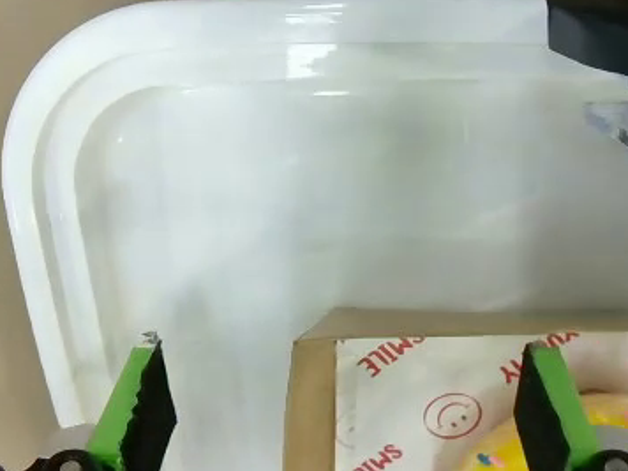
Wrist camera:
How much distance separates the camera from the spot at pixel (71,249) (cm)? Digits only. 15.3
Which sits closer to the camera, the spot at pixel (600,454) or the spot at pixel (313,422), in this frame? spot at pixel (600,454)
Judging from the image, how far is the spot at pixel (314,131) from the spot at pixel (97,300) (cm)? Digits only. 7.1
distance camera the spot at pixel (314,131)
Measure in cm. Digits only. 14.9
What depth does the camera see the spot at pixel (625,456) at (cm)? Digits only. 9.6
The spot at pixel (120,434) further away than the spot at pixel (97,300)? no
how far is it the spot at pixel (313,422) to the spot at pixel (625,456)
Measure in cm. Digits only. 9.9
